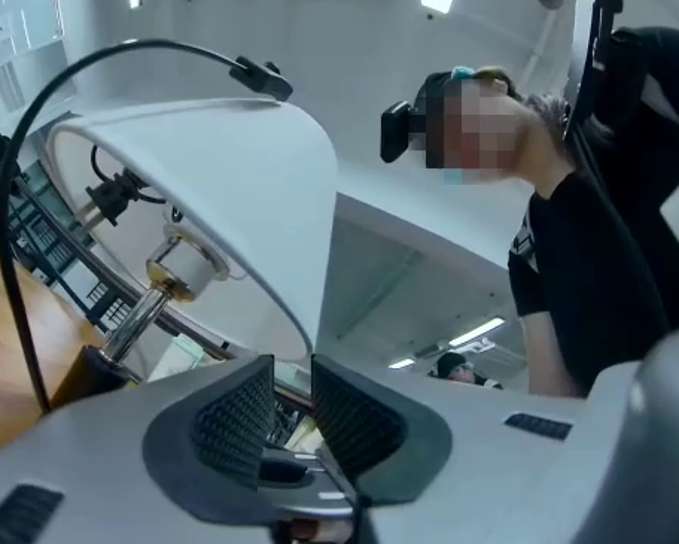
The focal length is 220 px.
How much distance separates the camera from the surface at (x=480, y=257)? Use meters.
About 1.516 m
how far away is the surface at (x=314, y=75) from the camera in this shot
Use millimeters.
About 1867 mm
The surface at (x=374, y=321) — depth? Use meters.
About 4.674 m
